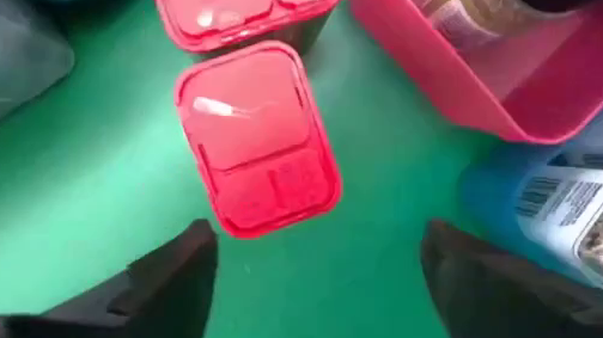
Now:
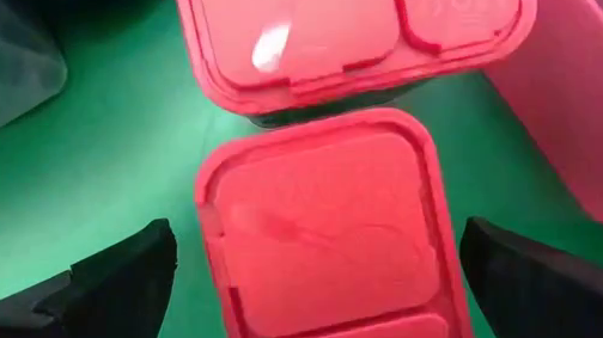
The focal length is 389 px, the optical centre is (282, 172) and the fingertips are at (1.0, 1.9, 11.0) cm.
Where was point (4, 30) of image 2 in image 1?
[36, 26]
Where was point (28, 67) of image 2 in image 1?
[50, 50]
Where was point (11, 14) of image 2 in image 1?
[38, 15]
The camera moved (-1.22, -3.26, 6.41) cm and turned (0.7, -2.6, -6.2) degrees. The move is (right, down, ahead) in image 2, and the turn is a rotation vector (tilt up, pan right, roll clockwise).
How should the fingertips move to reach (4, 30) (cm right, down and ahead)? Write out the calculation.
Match in image 1: (36, 26)
Lens distortion: small
Corrected for the turn = (36, 26) rotated by (-0.7, 2.6, 6.2) degrees = (77, 11)
Shift in x = 77 - 4 = 73 px
Pixels from centre = 77 - 282 = -205 px
Depth = (focal length * move right - pixels from centre * move ahead) / shift = (389 * (-1.22) - (-205) * 6.41) / 73 = (-474.58 - (-1314.05)) / 73 = 839.47 / 73 = 11.5 cm
Right of the camera ≈ -8.4 cm
Down from the camera ≈ -4.2 cm
From the fingertips = (right, down, depth) - fingertips = (-8.4, -4.2, 11.5) - (1.0, 1.9, 11.0) = (-9.4, -6.1, 0.5) cm
If I closed now, would that point be between the fingertips? no
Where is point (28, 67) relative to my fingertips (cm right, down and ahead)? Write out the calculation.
Match in image 1: (50, 50)
Lens distortion: small
Corrected for the turn = (50, 50) rotated by (-0.7, 2.6, 6.2) degrees = (88, 35)
Shift in x = 88 - 28 = 60 px
Pixels from centre = 88 - 282 = -194 px
Depth = (focal length * move right - pixels from centre * move ahead) / shift = (389 * (-1.22) - (-194) * 6.41) / 60 = (-474.58 - (-1243.54)) / 60 = 768.96 / 60 = 12.8 cm
Right of the camera = (x - centre x) * depth / focal length = (28 - 282) * 12.8 / 389 = -8.4 cm
Down from the camera = (y - centre y) * depth / focal length = (67 - 172) * 12.8 / 389 = -3.5 cm
From the fingertips = (right, down, depth) - fingertips = (-8.4, -3.5, 12.8) - (1.0, 1.9, 11.0) = (-9.4, -5.4, 1.8) cm
If I closed now, would that point be between the fingertips? no
